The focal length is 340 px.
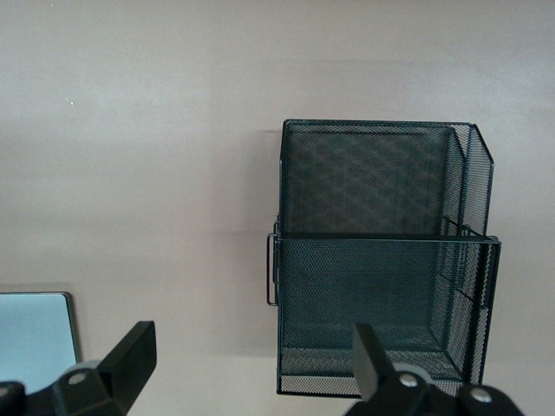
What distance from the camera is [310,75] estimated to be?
1.598 ft

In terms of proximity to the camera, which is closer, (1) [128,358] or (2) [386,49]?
(1) [128,358]

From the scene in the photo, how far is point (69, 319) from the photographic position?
22.17 inches

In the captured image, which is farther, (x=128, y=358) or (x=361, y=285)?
(x=361, y=285)

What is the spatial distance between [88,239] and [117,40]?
31.1 cm

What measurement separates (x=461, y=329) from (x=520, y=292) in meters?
0.18

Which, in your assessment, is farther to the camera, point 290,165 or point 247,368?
point 247,368

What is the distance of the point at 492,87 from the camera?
0.48 m

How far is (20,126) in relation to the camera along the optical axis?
1.686ft

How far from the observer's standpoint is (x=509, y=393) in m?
0.57

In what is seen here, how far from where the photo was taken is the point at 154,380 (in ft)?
1.93

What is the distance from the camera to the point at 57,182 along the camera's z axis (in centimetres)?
52.8

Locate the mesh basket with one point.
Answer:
[381,259]

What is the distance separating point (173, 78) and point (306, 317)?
16.76 inches

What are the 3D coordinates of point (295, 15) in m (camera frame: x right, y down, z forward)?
(0.022, -0.276, 0.473)

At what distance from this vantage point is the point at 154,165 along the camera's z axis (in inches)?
20.37

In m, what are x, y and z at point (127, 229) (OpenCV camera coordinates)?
(-0.244, 0.032, 0.538)

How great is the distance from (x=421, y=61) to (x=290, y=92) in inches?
7.63
